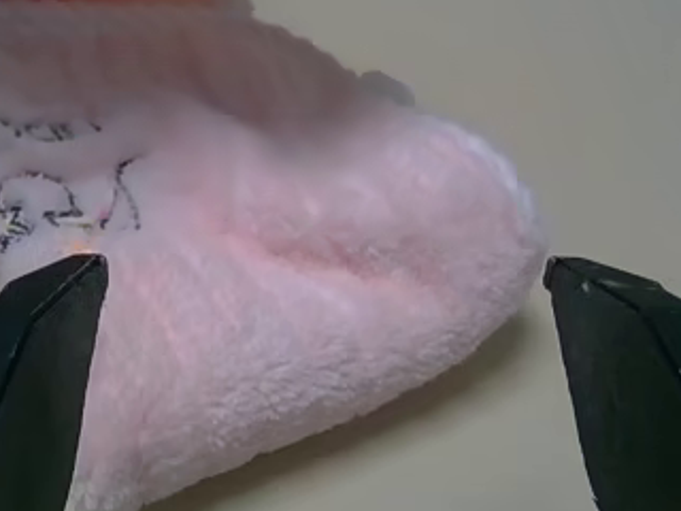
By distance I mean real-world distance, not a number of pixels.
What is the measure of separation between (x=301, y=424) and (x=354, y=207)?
0.176ft

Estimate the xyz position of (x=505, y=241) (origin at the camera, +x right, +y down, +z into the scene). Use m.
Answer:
(0.039, -0.003, 0.208)

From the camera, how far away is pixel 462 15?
353mm

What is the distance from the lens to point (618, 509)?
0.339 ft

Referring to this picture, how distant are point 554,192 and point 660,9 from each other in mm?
183

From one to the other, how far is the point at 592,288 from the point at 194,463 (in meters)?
0.089

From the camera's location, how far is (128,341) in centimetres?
16.9

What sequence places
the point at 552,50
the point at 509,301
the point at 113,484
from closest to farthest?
the point at 113,484 → the point at 509,301 → the point at 552,50

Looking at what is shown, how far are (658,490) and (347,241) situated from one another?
0.113m

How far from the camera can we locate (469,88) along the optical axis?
1.022 ft

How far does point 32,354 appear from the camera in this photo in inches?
3.67

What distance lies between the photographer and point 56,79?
0.208 m

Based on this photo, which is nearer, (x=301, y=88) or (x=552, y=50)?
(x=301, y=88)

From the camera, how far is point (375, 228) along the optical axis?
0.659 feet

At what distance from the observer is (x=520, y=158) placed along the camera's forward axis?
287 mm

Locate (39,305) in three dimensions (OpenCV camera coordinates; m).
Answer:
(-0.037, 0.006, 0.099)

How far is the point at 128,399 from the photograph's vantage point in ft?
0.532

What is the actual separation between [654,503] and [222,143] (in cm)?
14.2

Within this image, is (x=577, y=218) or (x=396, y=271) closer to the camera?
(x=396, y=271)

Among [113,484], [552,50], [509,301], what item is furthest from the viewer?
[552,50]

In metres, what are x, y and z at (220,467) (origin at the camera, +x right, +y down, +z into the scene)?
(-0.025, 0.044, 0.171)

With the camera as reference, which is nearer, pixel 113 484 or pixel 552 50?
pixel 113 484
